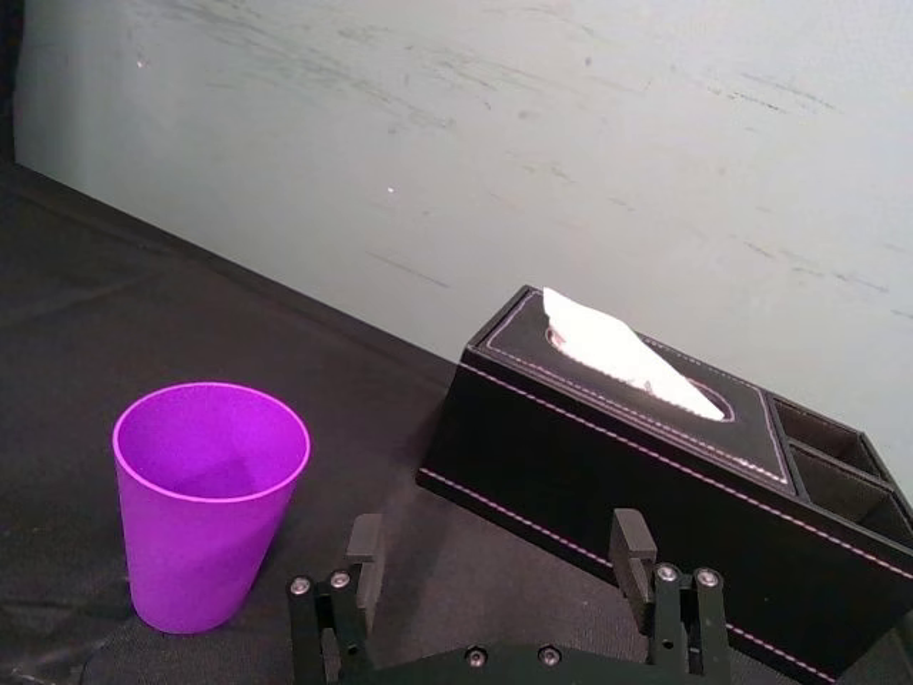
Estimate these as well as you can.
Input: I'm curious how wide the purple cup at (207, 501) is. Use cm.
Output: 5.5
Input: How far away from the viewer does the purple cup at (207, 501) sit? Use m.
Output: 0.170
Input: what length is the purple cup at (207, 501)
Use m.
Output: 0.093
